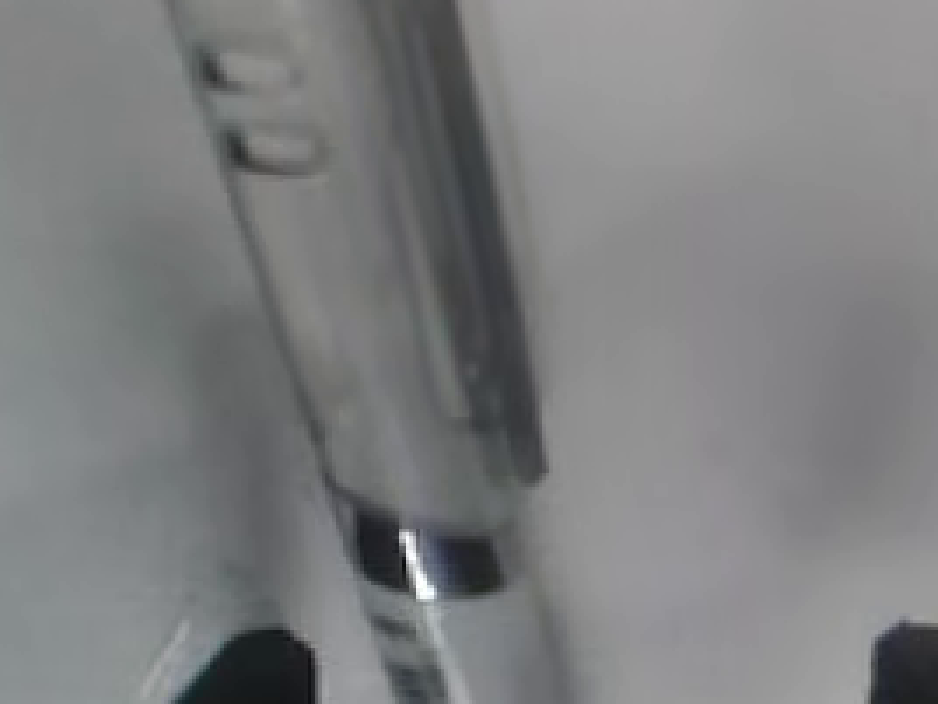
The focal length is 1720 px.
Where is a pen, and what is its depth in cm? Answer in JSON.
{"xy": [362, 401], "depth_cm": 10.5}
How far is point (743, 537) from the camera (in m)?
0.125
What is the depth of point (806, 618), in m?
0.130
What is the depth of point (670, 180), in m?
0.110
